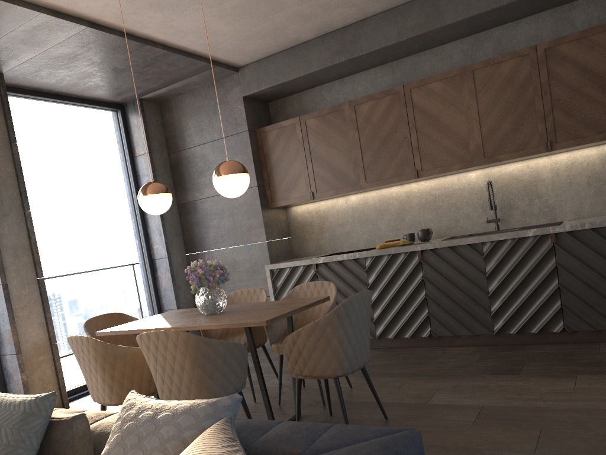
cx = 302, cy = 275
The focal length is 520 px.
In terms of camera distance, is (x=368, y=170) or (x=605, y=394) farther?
(x=368, y=170)

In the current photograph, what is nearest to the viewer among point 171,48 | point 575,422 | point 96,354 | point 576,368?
point 575,422

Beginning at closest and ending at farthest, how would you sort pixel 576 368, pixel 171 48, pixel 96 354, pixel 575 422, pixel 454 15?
pixel 575 422 < pixel 96 354 < pixel 576 368 < pixel 454 15 < pixel 171 48

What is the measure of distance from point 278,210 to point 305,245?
19.8 inches

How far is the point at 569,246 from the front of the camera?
4122mm

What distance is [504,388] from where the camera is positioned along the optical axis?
135 inches

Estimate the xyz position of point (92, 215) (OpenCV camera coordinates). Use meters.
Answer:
(-2.23, -0.64, 5.53)

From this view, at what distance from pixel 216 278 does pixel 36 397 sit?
1.67 metres

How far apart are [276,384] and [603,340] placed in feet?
8.63

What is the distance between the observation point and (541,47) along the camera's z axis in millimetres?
4204

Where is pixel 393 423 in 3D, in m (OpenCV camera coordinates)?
(0.54, 0.89, 3.15)

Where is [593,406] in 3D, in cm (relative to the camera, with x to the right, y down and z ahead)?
(163, 73, 292)

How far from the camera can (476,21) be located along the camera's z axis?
443 cm

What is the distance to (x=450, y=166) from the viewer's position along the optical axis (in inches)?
185

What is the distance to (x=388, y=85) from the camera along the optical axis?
17.2ft

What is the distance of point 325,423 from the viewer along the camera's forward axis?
5.58 feet

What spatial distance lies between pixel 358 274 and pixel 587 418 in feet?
8.57

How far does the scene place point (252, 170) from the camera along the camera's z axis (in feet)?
18.4

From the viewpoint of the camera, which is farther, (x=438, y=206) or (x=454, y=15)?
(x=438, y=206)

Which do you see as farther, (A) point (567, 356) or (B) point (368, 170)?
(B) point (368, 170)

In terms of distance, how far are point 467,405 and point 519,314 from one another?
1.47 meters

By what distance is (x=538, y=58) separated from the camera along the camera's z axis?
4228mm

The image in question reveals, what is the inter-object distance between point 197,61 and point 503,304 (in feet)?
11.8
